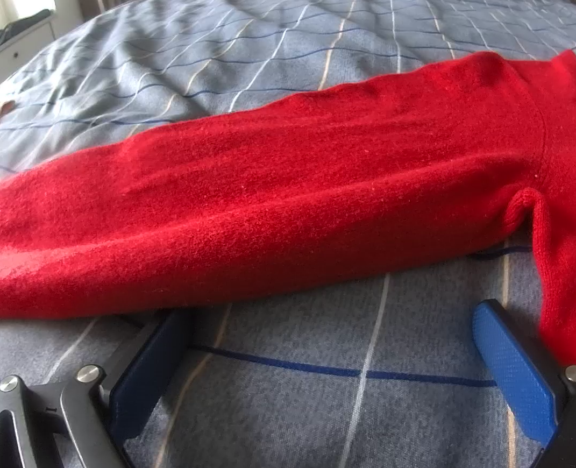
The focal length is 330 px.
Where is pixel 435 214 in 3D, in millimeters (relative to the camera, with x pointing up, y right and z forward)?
(5, 45, 94)

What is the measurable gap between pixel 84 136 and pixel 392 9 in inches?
13.90

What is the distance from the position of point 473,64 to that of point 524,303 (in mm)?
176

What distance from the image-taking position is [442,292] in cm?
8.7

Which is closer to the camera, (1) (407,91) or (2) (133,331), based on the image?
(2) (133,331)

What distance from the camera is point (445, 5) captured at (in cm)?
34.6

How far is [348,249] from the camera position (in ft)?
0.301

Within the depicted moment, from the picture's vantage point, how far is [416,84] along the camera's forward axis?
17.2 cm

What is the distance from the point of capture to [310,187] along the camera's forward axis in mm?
120

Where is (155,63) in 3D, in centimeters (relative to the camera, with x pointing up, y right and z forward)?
(14.8, -12.4, 25.4)

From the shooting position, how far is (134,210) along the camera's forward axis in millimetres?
124

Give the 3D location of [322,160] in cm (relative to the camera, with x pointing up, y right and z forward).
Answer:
(3.0, 1.4, 13.1)

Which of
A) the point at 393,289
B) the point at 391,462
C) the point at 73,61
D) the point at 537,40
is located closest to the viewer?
the point at 391,462

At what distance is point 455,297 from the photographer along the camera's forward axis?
8.6 cm

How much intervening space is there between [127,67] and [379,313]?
0.290m

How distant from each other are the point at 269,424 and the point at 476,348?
0.189 ft

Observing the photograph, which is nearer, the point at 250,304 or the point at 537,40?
the point at 250,304

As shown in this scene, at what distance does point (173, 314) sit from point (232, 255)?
25mm

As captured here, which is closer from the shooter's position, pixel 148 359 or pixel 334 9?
pixel 148 359

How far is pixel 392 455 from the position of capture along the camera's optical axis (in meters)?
0.061

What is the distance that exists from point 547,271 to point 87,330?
0.150m

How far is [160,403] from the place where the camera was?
77 millimetres

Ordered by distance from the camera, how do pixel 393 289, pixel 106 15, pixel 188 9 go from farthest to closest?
pixel 106 15 → pixel 188 9 → pixel 393 289
